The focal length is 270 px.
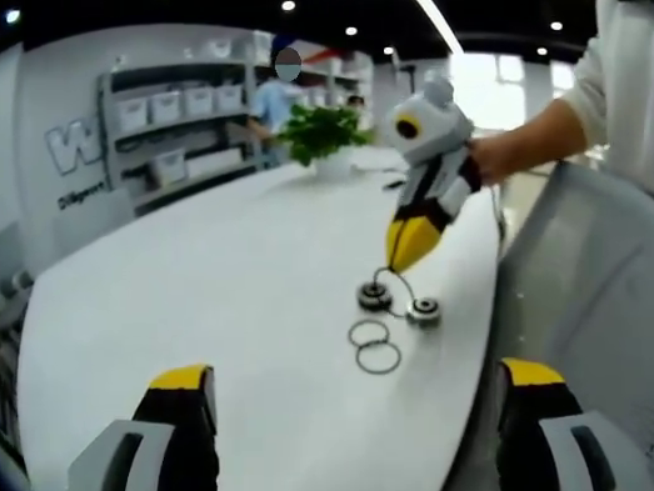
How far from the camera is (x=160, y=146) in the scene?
2.210m

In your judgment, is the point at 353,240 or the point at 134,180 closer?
the point at 353,240

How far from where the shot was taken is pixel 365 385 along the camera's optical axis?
0.699 feet

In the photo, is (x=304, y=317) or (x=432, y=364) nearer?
(x=432, y=364)

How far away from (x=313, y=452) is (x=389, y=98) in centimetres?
551.6

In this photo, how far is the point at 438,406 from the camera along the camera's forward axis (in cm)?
17.8

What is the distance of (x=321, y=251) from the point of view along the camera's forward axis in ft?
1.511

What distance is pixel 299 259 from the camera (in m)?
0.444

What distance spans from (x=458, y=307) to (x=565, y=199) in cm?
20.5

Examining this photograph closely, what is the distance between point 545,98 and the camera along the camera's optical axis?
3.017 m

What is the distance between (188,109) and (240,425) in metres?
2.402

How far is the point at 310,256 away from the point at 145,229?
2.154 ft

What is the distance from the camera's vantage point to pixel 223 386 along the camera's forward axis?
222 mm

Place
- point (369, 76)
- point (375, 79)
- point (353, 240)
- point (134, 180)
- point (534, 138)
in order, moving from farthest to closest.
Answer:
point (375, 79), point (369, 76), point (134, 180), point (353, 240), point (534, 138)

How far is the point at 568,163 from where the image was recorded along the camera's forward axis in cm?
23.3

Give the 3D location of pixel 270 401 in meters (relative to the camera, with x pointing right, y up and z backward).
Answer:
(-0.053, -0.139, -0.206)

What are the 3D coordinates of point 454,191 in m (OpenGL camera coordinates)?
(0.106, 0.045, -0.201)
